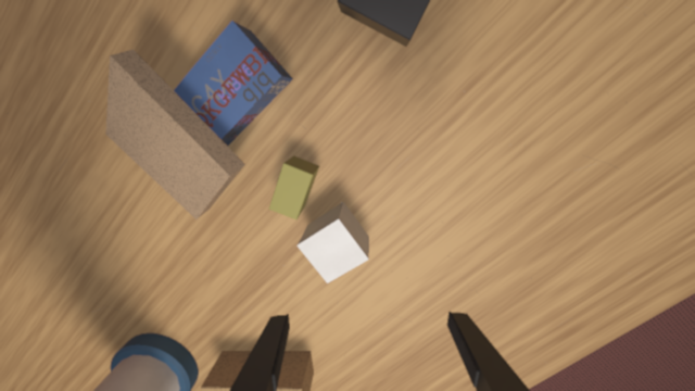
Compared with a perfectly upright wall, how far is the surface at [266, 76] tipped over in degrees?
90

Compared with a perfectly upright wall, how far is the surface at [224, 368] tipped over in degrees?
0

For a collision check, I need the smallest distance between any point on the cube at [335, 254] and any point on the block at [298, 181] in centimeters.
1.5

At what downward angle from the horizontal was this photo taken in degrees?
71

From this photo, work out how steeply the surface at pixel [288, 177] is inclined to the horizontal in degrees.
0

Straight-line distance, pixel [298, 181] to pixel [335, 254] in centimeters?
6.4

